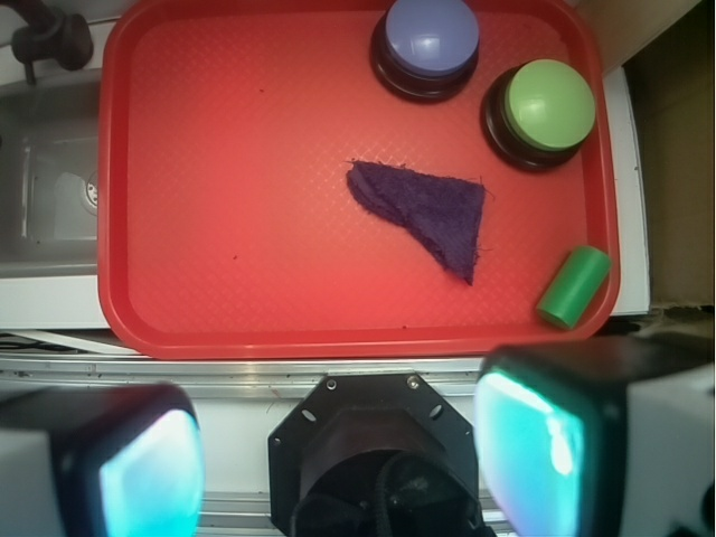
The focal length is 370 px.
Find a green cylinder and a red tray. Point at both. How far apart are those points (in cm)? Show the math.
Green cylinder: at (574, 285), depth: about 27.4 cm
Red tray: at (225, 169), depth: about 29.3 cm
Gap in the image plane: about 28.6 cm
Depth gap = 29.3 - 27.4 = 1.9 cm
Distance = sqrt(gap in the image plane^2 + depth gap^2) = sqrt(28.6^2 + 1.9^2) = 28.7 cm
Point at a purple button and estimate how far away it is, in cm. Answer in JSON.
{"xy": [427, 43], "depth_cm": 26.5}
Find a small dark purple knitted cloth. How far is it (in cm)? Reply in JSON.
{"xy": [427, 213], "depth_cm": 28.0}
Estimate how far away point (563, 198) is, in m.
0.292
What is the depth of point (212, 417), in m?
0.281
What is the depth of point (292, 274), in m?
0.290
